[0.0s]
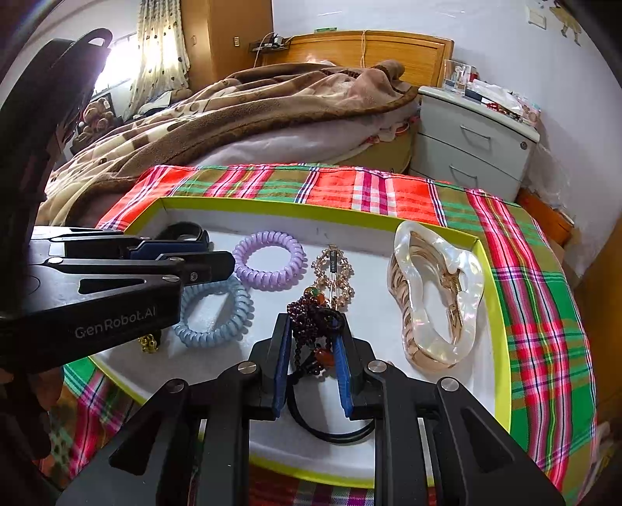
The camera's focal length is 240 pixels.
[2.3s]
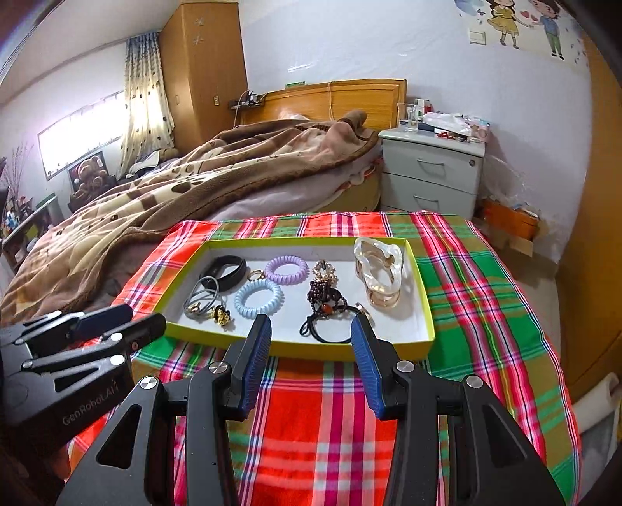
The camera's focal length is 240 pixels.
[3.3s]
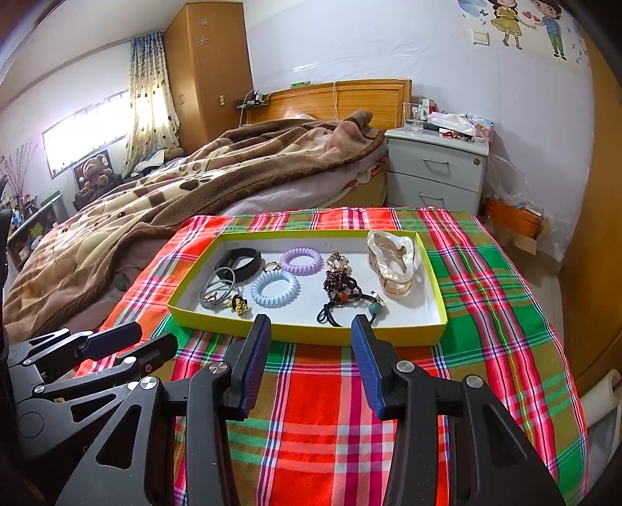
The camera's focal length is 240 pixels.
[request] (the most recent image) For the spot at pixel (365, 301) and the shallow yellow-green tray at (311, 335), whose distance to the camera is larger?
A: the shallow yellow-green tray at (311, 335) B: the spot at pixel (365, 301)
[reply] B
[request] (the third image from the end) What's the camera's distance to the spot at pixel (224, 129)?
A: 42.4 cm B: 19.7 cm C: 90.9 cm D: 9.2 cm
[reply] A
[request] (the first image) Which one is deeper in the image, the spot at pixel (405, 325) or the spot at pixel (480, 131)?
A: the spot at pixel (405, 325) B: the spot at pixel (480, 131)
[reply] B
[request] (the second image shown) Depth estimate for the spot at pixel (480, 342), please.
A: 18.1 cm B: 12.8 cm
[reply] A
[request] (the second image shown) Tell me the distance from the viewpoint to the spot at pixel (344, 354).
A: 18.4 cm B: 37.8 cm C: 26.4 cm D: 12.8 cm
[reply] A
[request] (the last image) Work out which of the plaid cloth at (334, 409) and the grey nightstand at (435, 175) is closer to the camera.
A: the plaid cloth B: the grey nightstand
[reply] A
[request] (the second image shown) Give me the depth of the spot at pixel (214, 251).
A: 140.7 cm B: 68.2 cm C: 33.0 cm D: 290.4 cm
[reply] C
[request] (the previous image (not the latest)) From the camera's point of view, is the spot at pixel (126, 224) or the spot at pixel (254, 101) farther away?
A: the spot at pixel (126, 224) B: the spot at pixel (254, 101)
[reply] B
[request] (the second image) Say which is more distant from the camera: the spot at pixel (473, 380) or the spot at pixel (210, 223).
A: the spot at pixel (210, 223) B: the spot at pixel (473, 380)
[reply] A
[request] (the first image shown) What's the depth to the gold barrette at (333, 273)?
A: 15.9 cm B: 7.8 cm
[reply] A
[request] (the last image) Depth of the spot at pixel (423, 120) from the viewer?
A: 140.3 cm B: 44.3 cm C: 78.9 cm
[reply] C
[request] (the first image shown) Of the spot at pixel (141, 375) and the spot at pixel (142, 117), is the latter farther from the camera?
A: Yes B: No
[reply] A
